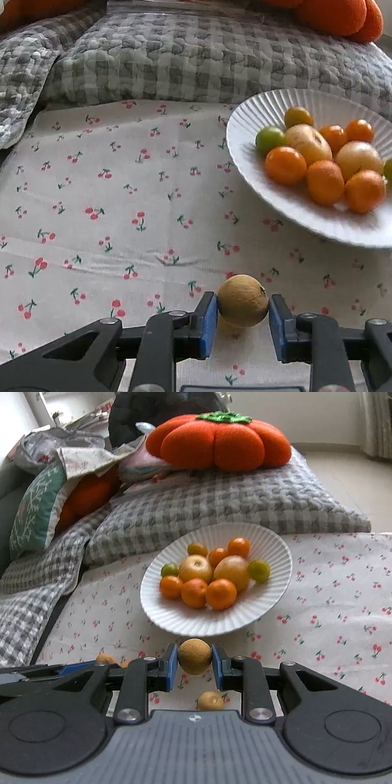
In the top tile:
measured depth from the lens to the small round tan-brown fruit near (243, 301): 0.137 metres
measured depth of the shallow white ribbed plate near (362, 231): 0.222 metres
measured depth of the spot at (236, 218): 0.264 metres
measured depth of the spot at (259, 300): 0.137 metres
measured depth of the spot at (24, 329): 0.190 metres
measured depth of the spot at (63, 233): 0.247 metres
